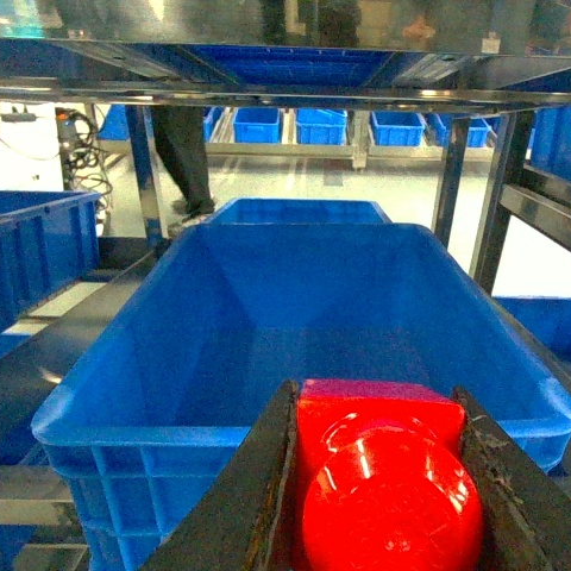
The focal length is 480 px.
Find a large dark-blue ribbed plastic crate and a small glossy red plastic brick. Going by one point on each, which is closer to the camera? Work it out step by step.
Large dark-blue ribbed plastic crate: pixel (292, 322), depth ≈ 72.0 cm
Small glossy red plastic brick: pixel (386, 501), depth ≈ 6.8 cm
Comparison: 6.8 < 72.0
Closer: small glossy red plastic brick
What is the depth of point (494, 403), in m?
0.39
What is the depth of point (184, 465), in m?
0.26
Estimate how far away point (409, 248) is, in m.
0.66
